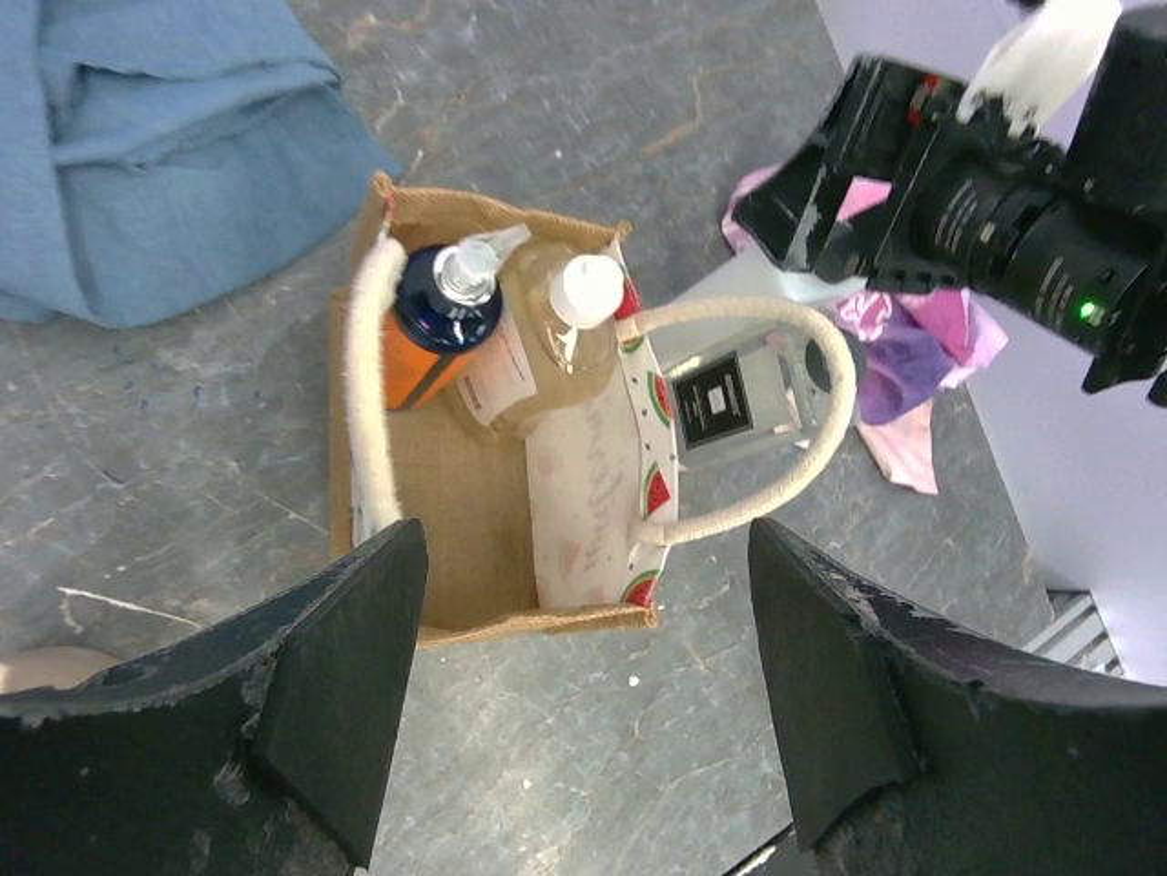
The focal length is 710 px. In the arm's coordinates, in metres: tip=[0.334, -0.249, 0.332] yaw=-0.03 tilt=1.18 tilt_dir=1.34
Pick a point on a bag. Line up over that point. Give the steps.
Bag: pixel (476, 546)
Where the gripper would land: (363, 590)
Gap right in the image ≈ 0.068 m
Gap up in the image ≈ 0.029 m
Image right, in the arm's axes = (cos(yaw), sin(yaw)) = (cos(-0.03), sin(-0.03)) = (1.000, -0.030)
Image up, in the arm's axes = (-sin(yaw), cos(yaw)) = (0.030, 1.000)
Move = gap right × image right + gap up × image up = 0.068 × (1.000, -0.030) + 0.029 × (0.030, 1.000) = (0.069, 0.027) m
New position = tip + move = (0.334, -0.249) + (0.069, 0.027) = (0.403, -0.222) m
Distance to move = √(0.069² + 0.027²) = 0.074 m
Already lined up (within 0.02 m)? 0.074 ≥ 0.02, so no
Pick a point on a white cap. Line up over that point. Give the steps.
White cap: pixel (588, 287)
Where the gripper would land: (363, 590)
Gap right in the image ≈ 0.063 m
Gap up in the image ≈ 0.128 m
Image right, in the arm's axes = (cos(yaw), sin(yaw)) = (cos(-0.03), sin(-0.03)) = (1.000, -0.030)
Image up, in the arm's axes = (-sin(yaw), cos(yaw)) = (0.030, 1.000)
Move = gap right × image right + gap up × image up = 0.063 × (1.000, -0.030) + 0.128 × (0.030, 1.000) = (0.067, 0.126) m
New position = tip + move = (0.334, -0.249) + (0.067, 0.126) = (0.401, -0.123) m
Distance to move = √(0.067² + 0.126²) = 0.143 m
Already lined up (within 0.02 m)? 0.143 ≥ 0.02, so no
